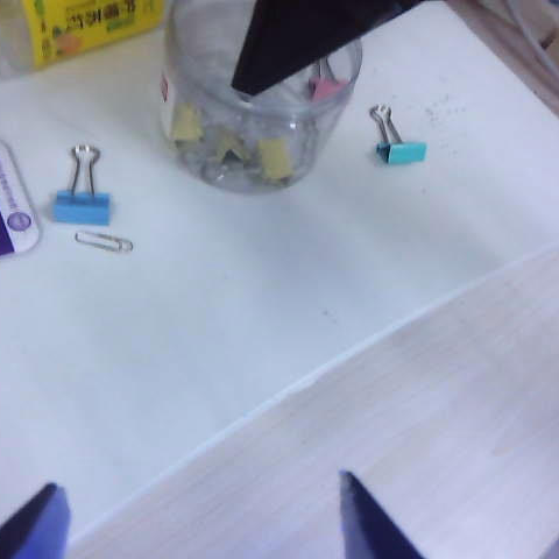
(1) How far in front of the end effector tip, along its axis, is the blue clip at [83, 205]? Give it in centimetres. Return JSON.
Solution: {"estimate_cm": 18.3}
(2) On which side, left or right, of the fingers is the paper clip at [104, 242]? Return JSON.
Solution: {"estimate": "left"}
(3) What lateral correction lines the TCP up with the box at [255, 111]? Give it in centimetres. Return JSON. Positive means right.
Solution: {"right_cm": 0.8}
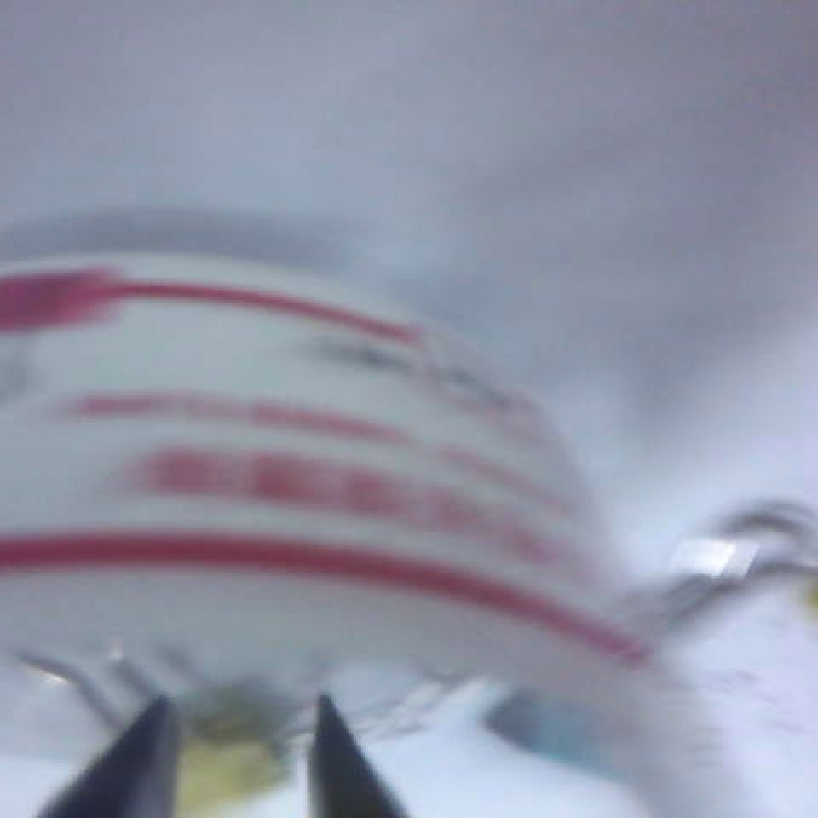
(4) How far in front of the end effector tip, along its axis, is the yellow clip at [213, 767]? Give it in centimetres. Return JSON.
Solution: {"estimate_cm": 1.1}
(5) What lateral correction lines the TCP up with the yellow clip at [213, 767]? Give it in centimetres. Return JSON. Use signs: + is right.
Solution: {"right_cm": -0.8}
